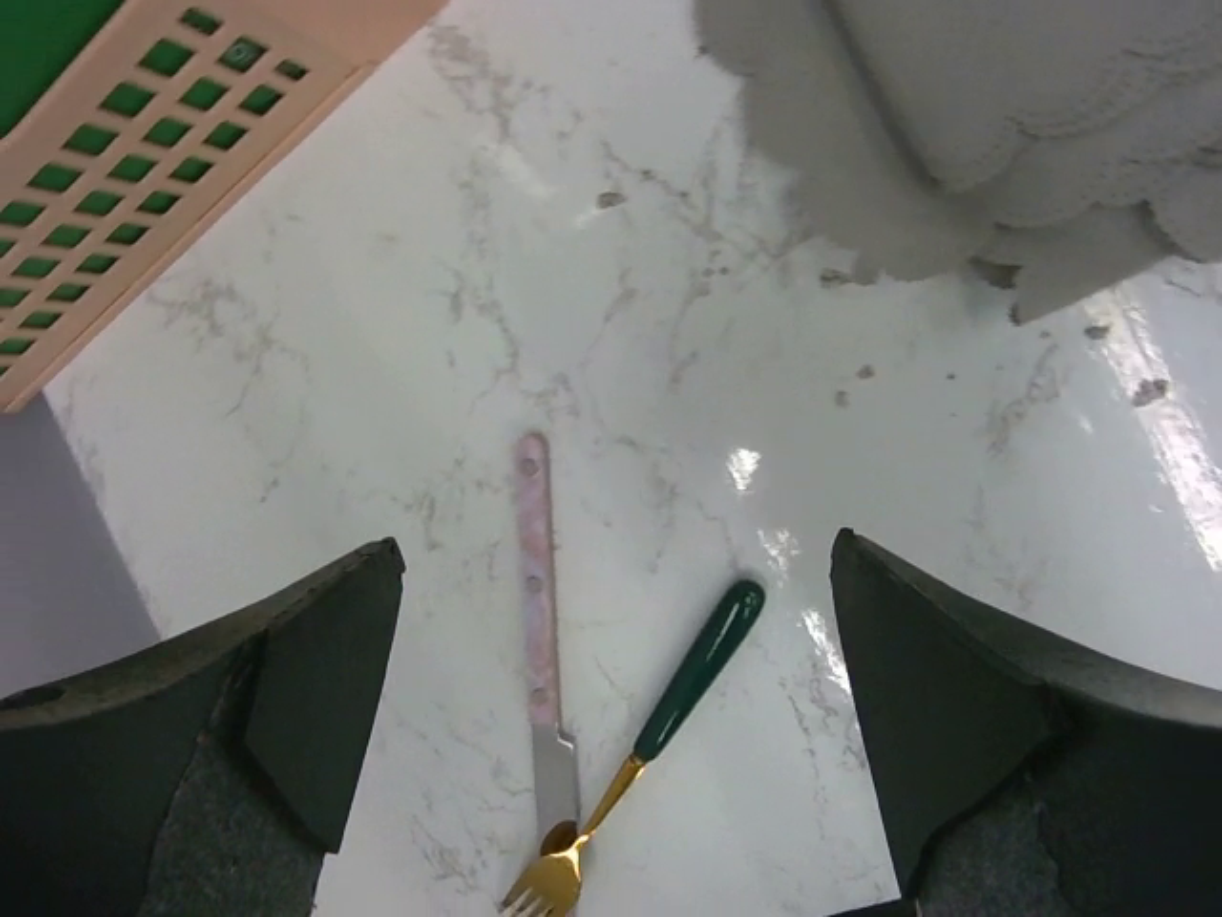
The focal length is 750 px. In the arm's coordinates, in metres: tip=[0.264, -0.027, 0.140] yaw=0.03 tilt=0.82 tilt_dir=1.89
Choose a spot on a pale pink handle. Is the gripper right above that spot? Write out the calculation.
Pale pink handle: at (537, 575)
Spot straight below the gripper: (724, 476)
Gap right in the image ≈ -0.071 m
Gap up in the image ≈ -0.040 m
Image right, in the arm's axes = (cos(yaw), sin(yaw)) = (cos(0.03), sin(0.03)) = (1.000, 0.030)
Image up, in the arm's axes = (-sin(yaw), cos(yaw)) = (-0.030, 1.000)
Move = gap right · image right + gap up · image up = -0.071 · (1.000, 0.030) + (-0.040) · (-0.030, 1.000) = (-0.070, -0.042) m
Target = tip + move = (0.264, -0.027) + (-0.070, -0.042) = (0.194, -0.069) m
Distance to move = √((-0.070)² + (-0.042)²) = 0.082 m
Lined up (within 0.02 m)? 0.082 ≥ 0.02, so no
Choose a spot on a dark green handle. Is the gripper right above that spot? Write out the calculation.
Dark green handle: at (667, 717)
Spot straight below the gripper: (724, 476)
Gap right in the image ≈ -0.019 m
Gap up in the image ≈ -0.089 m
Image right, in the arm's axes = (cos(yaw), sin(yaw)) = (cos(0.03), sin(0.03)) = (1.000, 0.030)
Image up, in the arm's axes = (-sin(yaw), cos(yaw)) = (-0.030, 1.000)
Move = gap right · image right + gap up · image up = -0.019 · (1.000, 0.030) + (-0.089) · (-0.030, 1.000) = (-0.016, -0.090) m
Target = tip + move = (0.264, -0.027) + (-0.016, -0.090) = (0.248, -0.117) m
Distance to move = √((-0.016)² + (-0.090)²) = 0.091 m
Lined up (within 0.02 m)? 0.091 ≥ 0.02, so no
